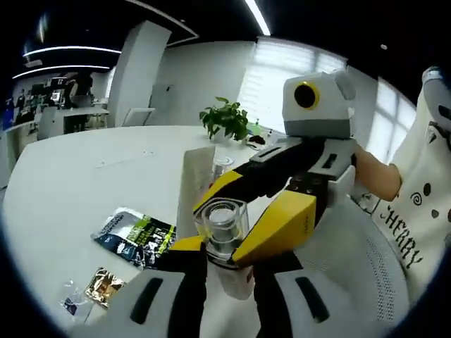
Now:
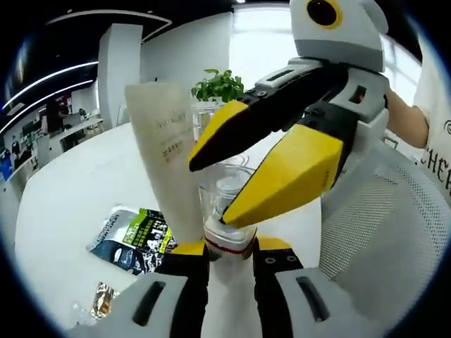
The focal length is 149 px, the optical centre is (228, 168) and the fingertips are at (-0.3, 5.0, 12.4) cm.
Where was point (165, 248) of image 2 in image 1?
[164, 249]
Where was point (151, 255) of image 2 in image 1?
[150, 253]
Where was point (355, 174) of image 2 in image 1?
[326, 219]
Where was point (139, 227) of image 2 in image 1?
[142, 230]
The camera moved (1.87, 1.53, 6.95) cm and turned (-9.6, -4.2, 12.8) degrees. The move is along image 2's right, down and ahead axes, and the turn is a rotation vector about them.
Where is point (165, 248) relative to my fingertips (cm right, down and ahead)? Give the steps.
Match in image 1: (164, 249)
Lens distortion: noticeable, but triangulation still works here
With the camera's turn undone = (164, 249) rotated by (9.6, 4.2, -12.8) degrees = (196, 227)
Disparity in x = 196 − 165 = 31 px
Pixels from centre = 196 − 228 = -32 px
Depth = (focal length × move right − pixels from centre × move ahead) / disparity = (149 × 1.87 − (-32) × 6.95) / 31 = (278.63 − (-222.4)) / 31 = 501.03 / 31 = 16.2 cm
Right of the camera ≈ -8.2 cm
Down from the camera ≈ 10.3 cm
Offset = (right, down, depth) − fingertips = (-8.2, 10.3, 16.2) − (-0.3, 5.0, 12.4) = (-7.9, 5.3, 3.8) cm
Would the fingertips close on that exact spot? no
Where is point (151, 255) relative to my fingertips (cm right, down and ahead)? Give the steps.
Match in image 1: (150, 253)
Lens distortion: too large to triangulate
Depth by eye ≈ 14.9 cm
Right of the camera ≈ -10.0 cm
Down from the camera ≈ 11.2 cm
Offset = (right, down, depth) − fingertips = (-10.0, 11.2, 14.9) − (-0.3, 5.0, 12.4) = (-9.7, 6.2, 2.5) cm
Would the fingertips close on that exact spot? no
